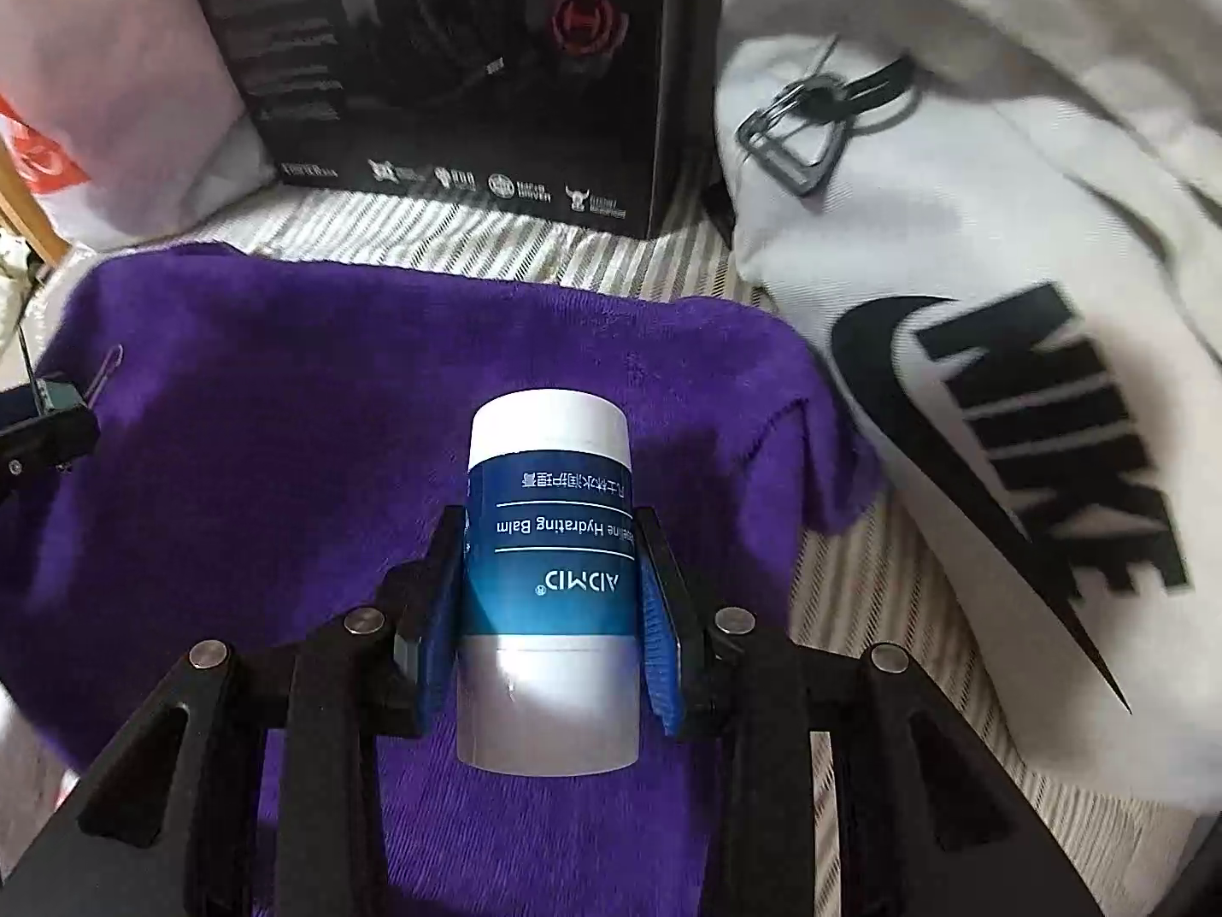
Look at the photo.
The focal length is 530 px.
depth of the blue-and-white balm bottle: 8.0 centimetres.
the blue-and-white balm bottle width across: 3.2 centimetres.
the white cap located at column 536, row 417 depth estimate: 10.2 centimetres.
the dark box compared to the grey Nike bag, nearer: The grey Nike bag.
